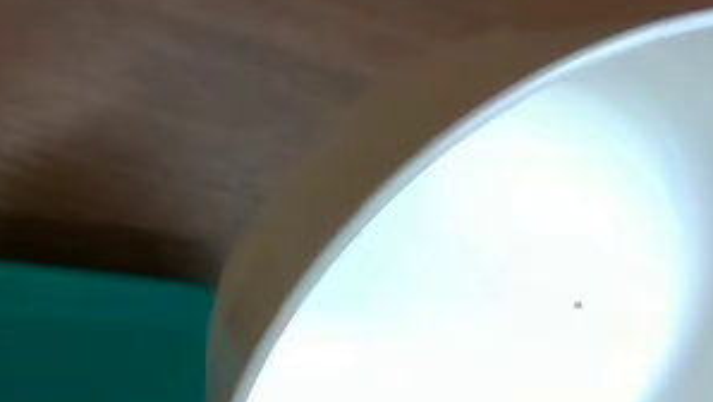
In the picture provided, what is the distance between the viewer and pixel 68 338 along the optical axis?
0.23m

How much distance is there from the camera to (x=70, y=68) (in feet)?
0.80

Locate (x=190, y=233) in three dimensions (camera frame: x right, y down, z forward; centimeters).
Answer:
(-5.7, 1.1, 26.0)

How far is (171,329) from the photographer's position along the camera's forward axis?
0.25 metres

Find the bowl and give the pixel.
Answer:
(589, 302)

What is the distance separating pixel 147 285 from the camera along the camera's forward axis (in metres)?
0.24

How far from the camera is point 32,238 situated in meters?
0.23

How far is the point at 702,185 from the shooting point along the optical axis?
0.438 ft

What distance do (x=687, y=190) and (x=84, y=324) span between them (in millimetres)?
177

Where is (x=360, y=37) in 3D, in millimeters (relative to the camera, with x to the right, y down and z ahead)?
(0, -61, 295)

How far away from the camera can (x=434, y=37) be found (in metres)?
0.31

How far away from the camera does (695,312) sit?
14.8 centimetres

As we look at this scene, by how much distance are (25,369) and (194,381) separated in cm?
5.6
